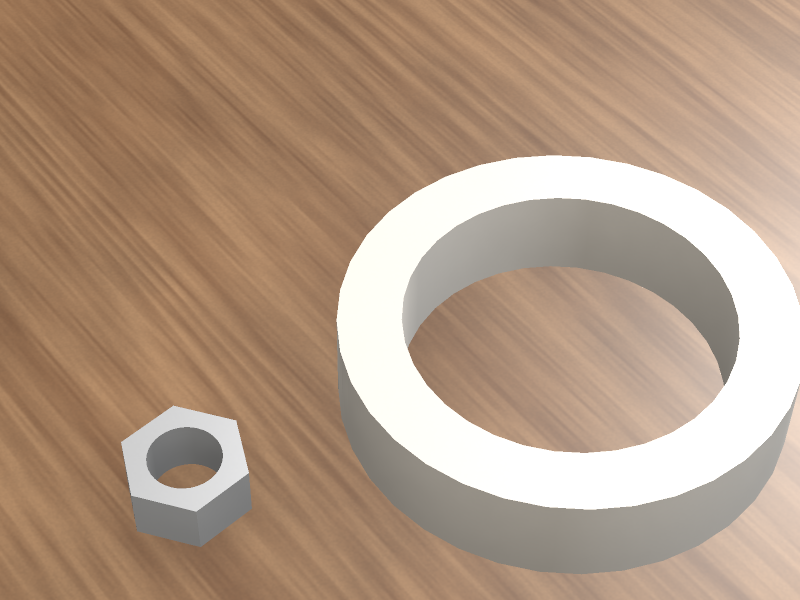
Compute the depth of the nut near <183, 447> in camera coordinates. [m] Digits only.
0.424

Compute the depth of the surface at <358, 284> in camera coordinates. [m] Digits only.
0.433

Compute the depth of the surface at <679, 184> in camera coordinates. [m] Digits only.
0.456

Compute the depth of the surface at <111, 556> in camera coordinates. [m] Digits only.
0.412

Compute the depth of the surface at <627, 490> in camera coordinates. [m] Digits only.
0.395

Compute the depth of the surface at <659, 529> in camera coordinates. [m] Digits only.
0.402

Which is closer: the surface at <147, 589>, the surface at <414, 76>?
surface at <147, 589>

